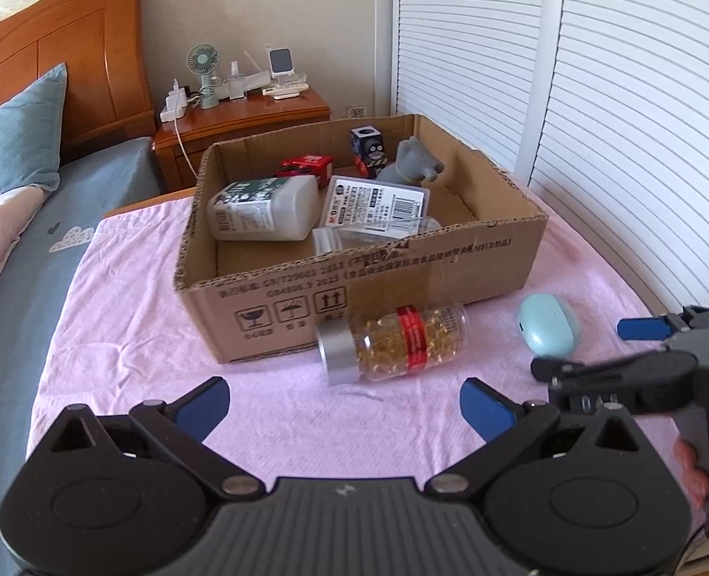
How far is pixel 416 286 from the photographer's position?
0.23 meters

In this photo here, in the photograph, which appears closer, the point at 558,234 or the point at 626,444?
the point at 626,444

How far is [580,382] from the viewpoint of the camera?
0.510ft

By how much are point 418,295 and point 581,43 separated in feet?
1.74

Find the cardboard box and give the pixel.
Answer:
(358, 282)

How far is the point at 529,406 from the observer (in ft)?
0.30

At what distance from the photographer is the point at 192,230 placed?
9.02 inches

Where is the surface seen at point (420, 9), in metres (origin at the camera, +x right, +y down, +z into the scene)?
(0.206, -0.848, 0.819)

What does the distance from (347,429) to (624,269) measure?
0.51m

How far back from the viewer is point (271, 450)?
19.2 centimetres

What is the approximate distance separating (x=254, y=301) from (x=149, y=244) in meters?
0.22

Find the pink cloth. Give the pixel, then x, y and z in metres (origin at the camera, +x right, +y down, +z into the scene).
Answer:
(125, 329), at (-0.194, 0.034, 0.254)

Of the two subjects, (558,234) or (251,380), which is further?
(558,234)

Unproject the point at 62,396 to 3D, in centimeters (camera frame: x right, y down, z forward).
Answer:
(-23.5, 8.6, 20.4)

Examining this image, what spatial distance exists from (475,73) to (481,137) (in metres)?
0.17

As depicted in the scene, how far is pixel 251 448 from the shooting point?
0.19 metres

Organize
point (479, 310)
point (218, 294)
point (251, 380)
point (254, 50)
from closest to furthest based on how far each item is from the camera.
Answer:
point (218, 294) < point (251, 380) < point (479, 310) < point (254, 50)

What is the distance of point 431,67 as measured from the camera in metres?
0.89

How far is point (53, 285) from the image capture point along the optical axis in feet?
1.35
